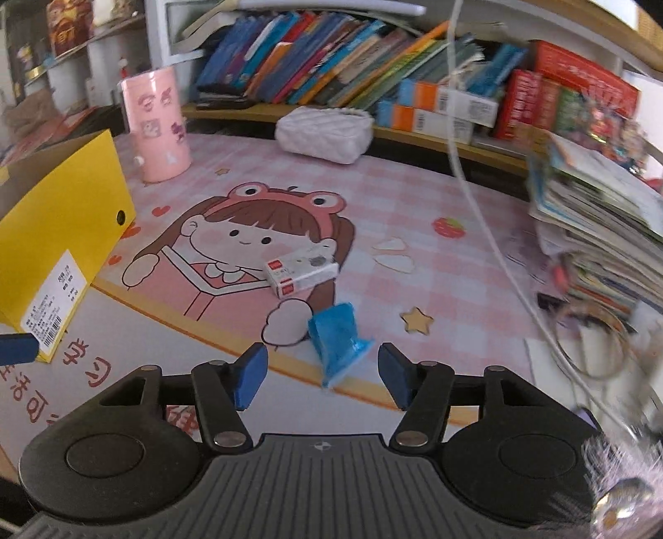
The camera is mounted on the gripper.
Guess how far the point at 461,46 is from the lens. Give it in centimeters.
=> Depth: 34 centimeters.
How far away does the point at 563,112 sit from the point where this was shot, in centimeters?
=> Estimated at 35 centimeters.
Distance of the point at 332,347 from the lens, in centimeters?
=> Roughly 19 centimeters.
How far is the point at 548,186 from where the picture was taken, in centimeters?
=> Its depth is about 22 centimeters.
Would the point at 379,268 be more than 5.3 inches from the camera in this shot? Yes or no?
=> Yes.
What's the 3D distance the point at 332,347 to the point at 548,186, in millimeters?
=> Best guess: 240 millimeters.
